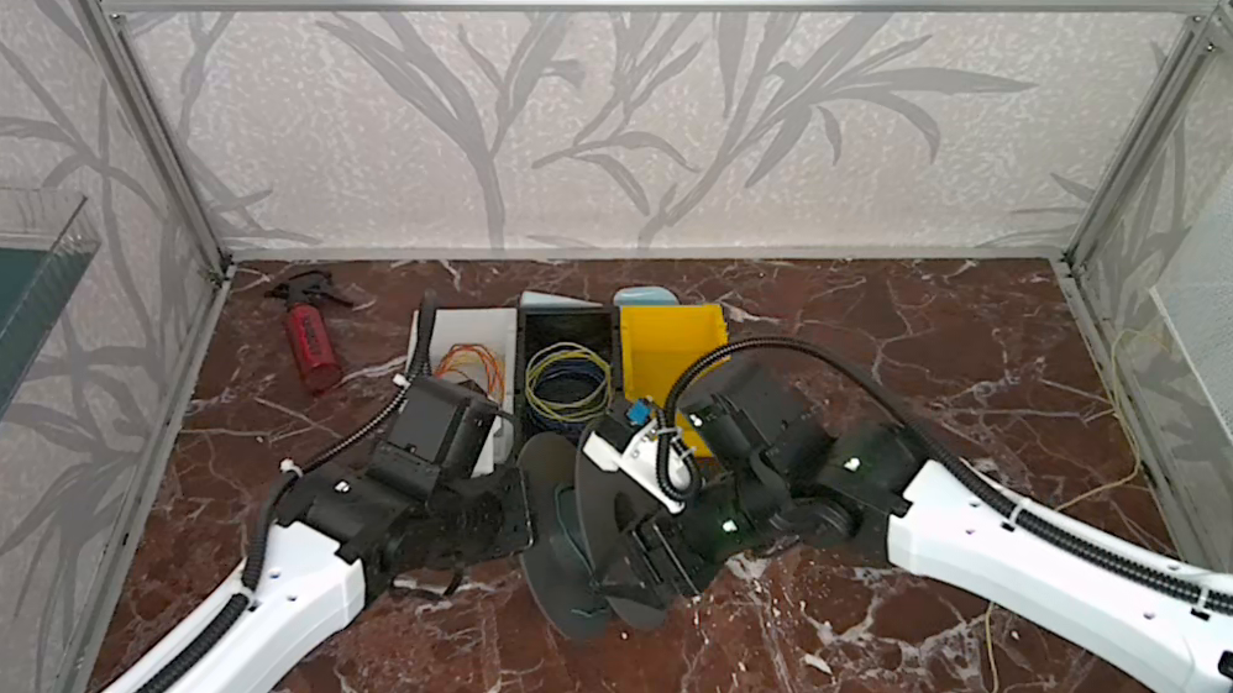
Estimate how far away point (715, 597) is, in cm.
93.0
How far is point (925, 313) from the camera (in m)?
1.184
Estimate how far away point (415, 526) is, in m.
0.576
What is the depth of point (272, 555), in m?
0.526
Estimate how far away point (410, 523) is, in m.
0.570
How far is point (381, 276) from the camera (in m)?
1.223
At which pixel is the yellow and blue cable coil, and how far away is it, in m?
(570, 386), 1.086 m
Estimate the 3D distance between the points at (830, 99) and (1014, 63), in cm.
21.3
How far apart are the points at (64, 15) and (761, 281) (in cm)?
85.6
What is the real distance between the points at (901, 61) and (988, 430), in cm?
44.3
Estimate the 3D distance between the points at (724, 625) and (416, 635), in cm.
30.7
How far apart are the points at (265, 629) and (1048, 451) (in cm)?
88.5
